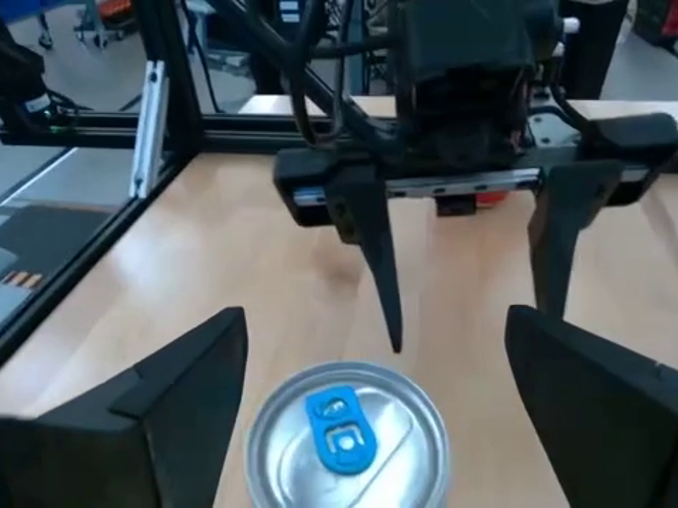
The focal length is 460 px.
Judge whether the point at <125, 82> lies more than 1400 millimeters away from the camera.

yes

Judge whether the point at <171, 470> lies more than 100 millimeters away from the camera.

no

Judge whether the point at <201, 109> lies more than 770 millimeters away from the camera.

no

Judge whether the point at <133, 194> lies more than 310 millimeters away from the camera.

yes

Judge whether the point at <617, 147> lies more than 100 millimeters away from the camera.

yes

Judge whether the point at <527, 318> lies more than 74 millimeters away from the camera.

yes

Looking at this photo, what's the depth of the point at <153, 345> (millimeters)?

312 millimeters

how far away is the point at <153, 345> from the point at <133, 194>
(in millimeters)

220 millimeters

